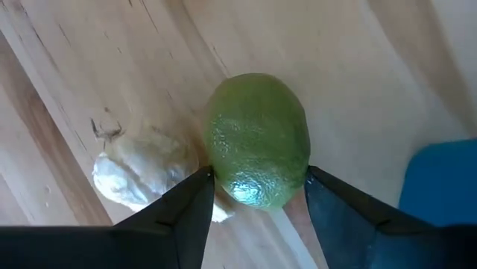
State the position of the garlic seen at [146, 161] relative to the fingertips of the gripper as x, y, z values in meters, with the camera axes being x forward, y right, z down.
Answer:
(-0.011, -0.048, -0.009)
